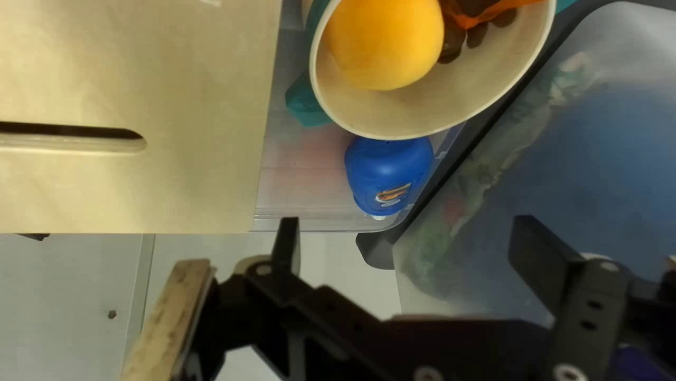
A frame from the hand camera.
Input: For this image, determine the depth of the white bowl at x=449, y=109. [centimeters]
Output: 24.7 cm
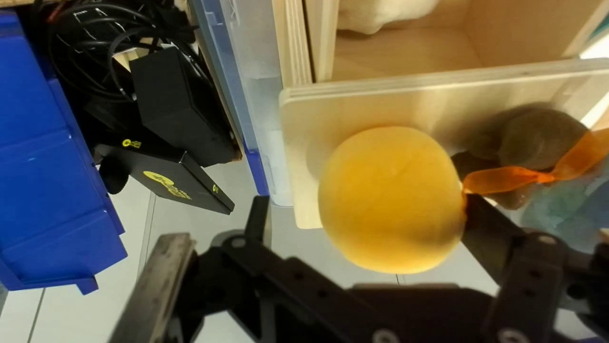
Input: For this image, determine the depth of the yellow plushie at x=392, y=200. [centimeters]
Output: 14.5 cm
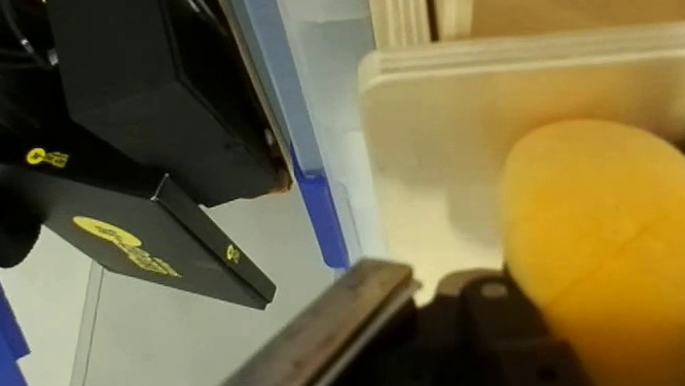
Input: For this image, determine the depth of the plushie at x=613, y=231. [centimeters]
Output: 12.5 cm
